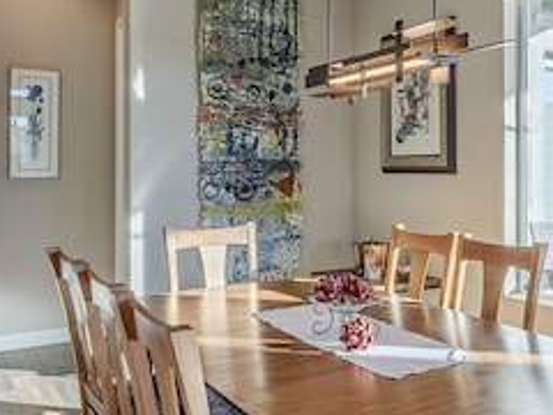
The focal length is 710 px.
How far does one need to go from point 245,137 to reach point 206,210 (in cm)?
55

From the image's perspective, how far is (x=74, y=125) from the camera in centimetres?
555

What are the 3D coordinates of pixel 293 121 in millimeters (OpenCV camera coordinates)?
(141, -601, 4900)

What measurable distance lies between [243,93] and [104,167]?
1.49 metres

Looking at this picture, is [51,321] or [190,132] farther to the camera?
[51,321]

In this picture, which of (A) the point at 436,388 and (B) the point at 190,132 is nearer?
(A) the point at 436,388

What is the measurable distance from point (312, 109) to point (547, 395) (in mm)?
3559

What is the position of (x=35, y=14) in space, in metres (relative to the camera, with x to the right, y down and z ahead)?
(-1.68, -1.39, 5.36)

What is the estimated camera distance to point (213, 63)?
4643 mm

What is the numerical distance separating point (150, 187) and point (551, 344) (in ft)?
9.78

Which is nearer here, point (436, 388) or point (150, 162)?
point (436, 388)

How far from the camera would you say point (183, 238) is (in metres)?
3.31

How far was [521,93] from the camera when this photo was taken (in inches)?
145

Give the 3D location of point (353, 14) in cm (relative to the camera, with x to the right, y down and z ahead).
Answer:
(58, -141, 510)

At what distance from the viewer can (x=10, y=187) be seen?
5.40 meters

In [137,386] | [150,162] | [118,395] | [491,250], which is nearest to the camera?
[137,386]

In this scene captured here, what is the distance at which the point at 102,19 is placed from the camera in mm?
5570

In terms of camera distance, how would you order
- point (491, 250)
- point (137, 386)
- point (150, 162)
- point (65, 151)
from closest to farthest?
1. point (137, 386)
2. point (491, 250)
3. point (150, 162)
4. point (65, 151)

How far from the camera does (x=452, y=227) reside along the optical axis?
13.5ft

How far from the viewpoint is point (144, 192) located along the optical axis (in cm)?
451

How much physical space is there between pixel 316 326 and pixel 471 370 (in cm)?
64

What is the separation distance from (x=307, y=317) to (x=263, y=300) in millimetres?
344

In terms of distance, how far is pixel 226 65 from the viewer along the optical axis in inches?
184
